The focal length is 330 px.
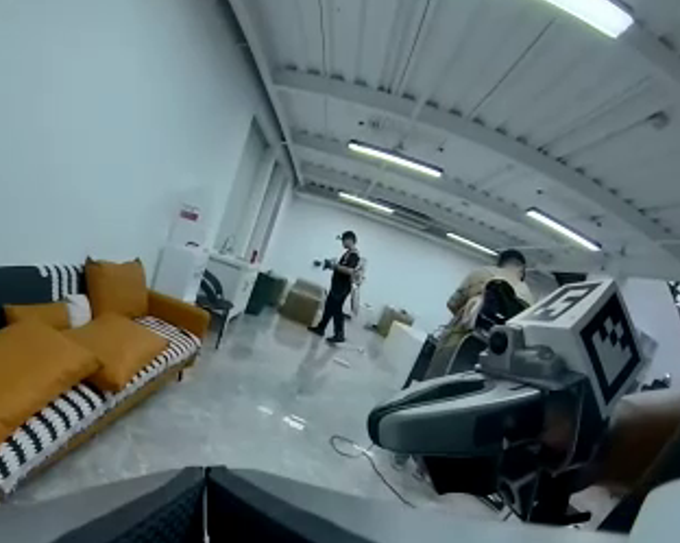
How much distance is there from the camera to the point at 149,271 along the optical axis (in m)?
2.190

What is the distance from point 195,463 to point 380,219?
5.244 metres

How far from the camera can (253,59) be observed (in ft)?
10.336

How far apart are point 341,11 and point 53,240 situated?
2615 millimetres

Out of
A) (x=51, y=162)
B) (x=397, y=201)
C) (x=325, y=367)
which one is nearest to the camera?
(x=51, y=162)

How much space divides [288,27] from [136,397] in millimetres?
3115

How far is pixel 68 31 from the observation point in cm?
92.0

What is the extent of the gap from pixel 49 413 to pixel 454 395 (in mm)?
1042

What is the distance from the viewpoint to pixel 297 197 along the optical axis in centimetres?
585.5

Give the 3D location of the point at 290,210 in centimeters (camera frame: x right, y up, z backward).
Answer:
(-81.0, 107.1, -579.1)

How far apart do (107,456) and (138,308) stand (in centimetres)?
92.7

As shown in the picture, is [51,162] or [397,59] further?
[397,59]

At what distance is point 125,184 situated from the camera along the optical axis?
1.637 metres

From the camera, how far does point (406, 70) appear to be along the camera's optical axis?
296.8 cm

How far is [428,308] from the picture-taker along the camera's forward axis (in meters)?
6.050

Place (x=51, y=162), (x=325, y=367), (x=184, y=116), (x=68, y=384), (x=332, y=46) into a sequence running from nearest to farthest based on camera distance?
(x=68, y=384)
(x=51, y=162)
(x=184, y=116)
(x=332, y=46)
(x=325, y=367)

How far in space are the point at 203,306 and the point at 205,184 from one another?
1146 mm

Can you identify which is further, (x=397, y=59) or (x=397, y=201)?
(x=397, y=201)

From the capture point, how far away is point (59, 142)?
1.057m

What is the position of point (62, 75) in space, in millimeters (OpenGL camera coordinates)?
(-1067, 904, -962)

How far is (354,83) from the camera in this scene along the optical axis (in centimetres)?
338.9

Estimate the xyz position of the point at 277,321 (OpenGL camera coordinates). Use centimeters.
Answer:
(-88.6, -74.0, -484.1)

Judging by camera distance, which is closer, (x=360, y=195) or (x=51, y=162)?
(x=51, y=162)
